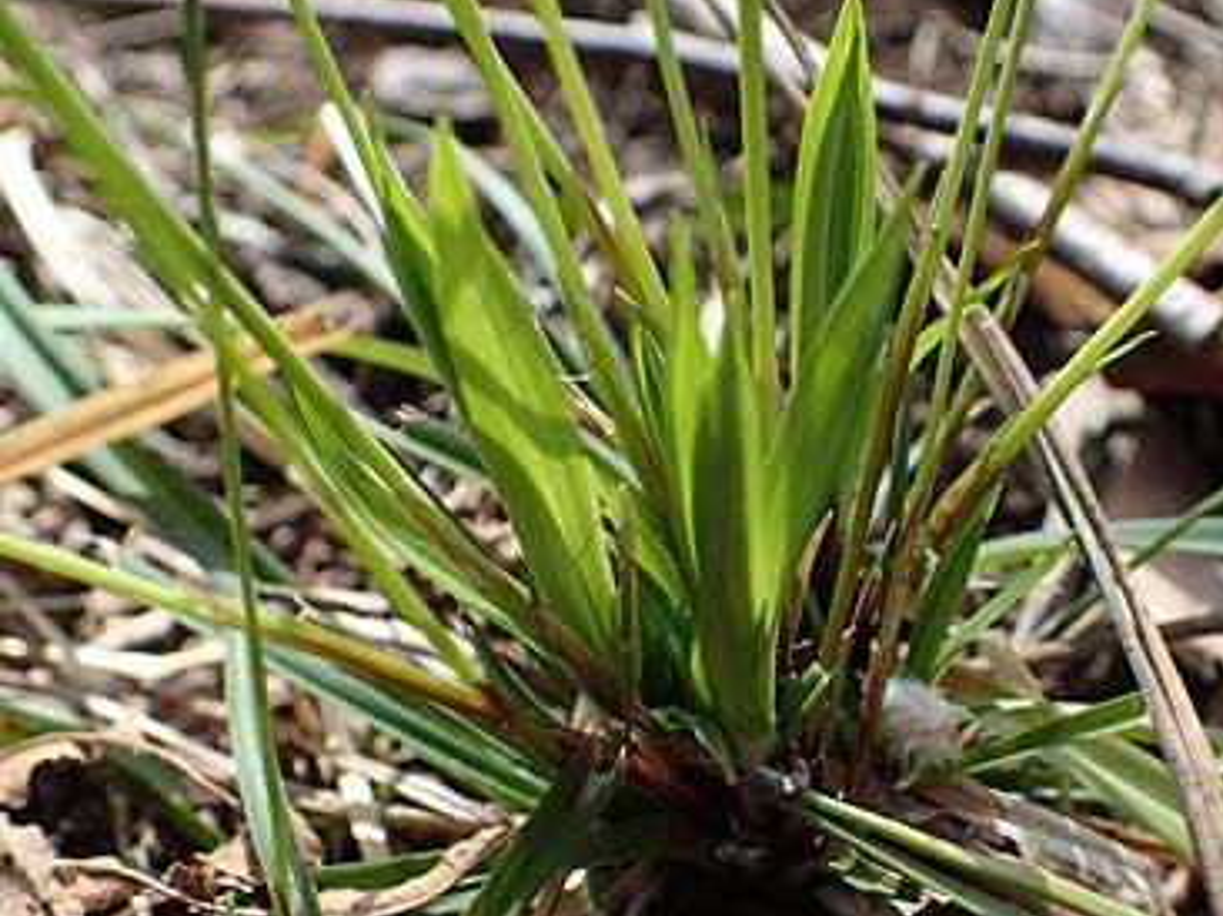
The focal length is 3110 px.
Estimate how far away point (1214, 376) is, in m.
0.341
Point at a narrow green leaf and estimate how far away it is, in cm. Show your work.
Position in the image: (522, 416)
Edges: (436, 148), (603, 676)
Apparent size = sqrt((603 - 436)**2 + (676 - 148)**2) = 554 px
Physical size ~ 4.1 cm
Depth = focal length * physical size / apparent size = 3110 * 4.1 / 554 = 23.0 cm
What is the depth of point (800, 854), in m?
0.263
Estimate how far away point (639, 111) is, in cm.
38.6
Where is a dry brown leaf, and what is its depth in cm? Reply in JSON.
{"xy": [1204, 580], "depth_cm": 33.2}
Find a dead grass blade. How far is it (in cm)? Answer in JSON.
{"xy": [1177, 760], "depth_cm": 25.0}
